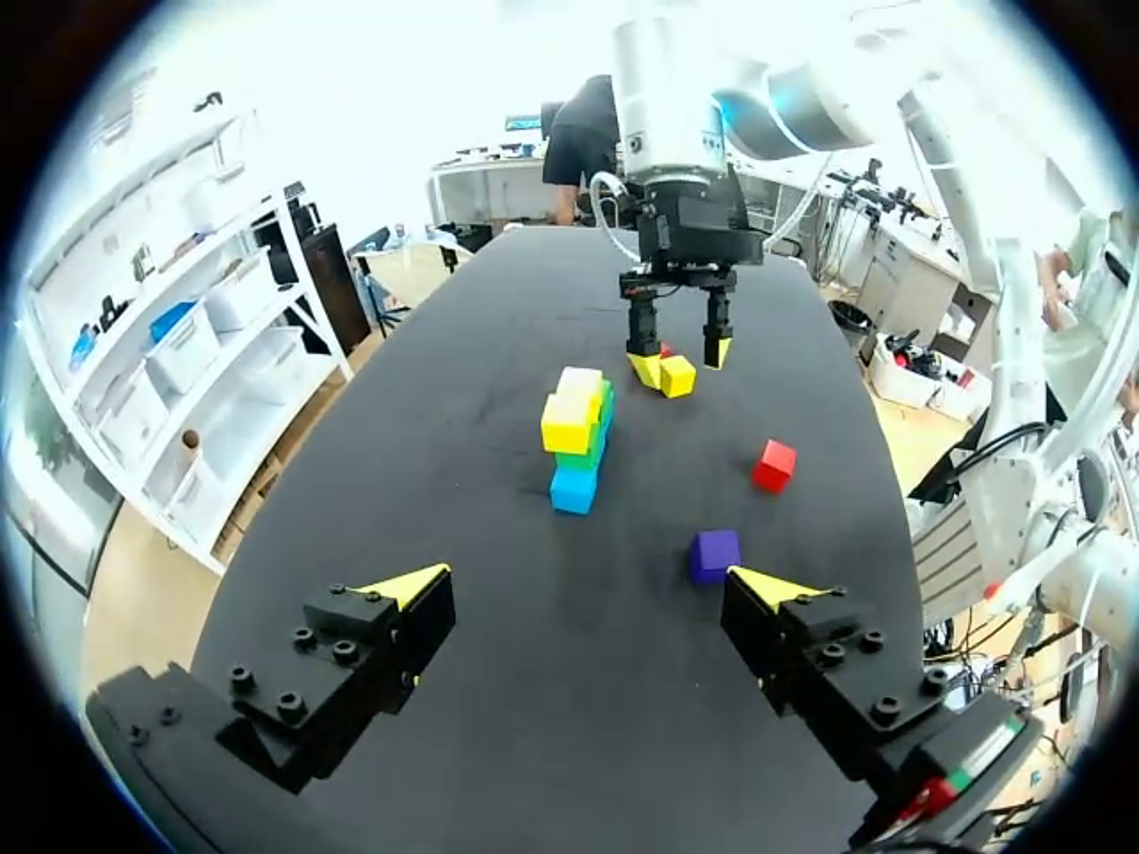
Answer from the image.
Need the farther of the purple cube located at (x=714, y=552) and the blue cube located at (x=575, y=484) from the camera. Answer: the blue cube
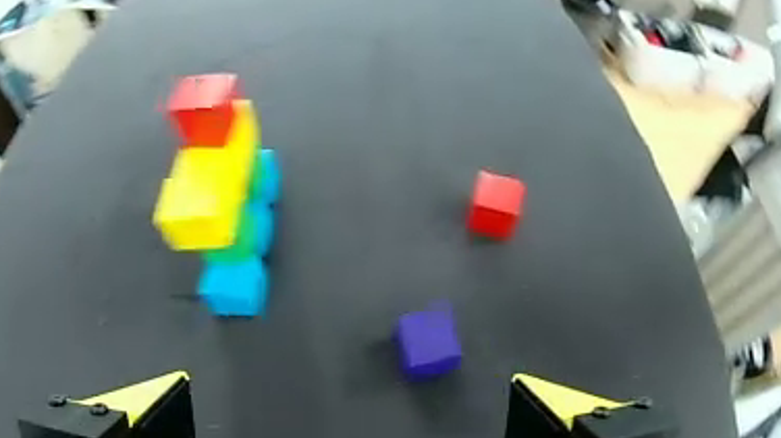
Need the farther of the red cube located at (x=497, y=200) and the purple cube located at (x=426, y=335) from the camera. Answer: the red cube
